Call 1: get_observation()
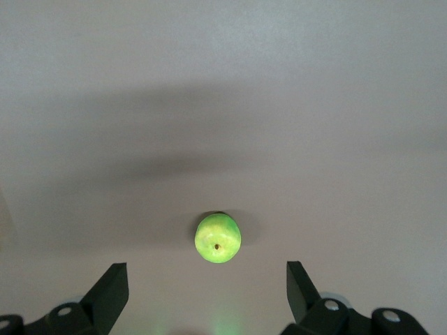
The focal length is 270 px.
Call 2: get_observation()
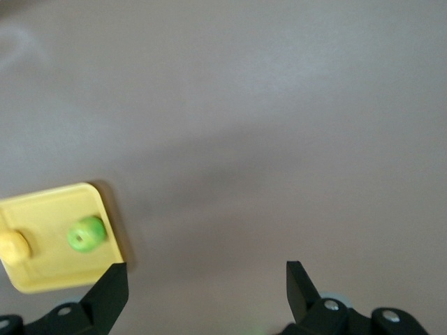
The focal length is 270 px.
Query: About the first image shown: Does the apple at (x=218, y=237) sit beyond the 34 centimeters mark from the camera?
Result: Yes
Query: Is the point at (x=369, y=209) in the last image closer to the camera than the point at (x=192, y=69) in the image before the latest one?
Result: No
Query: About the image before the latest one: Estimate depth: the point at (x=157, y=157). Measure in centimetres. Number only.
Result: 46.0
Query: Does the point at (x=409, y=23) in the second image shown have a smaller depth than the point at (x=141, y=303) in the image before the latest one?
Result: Yes
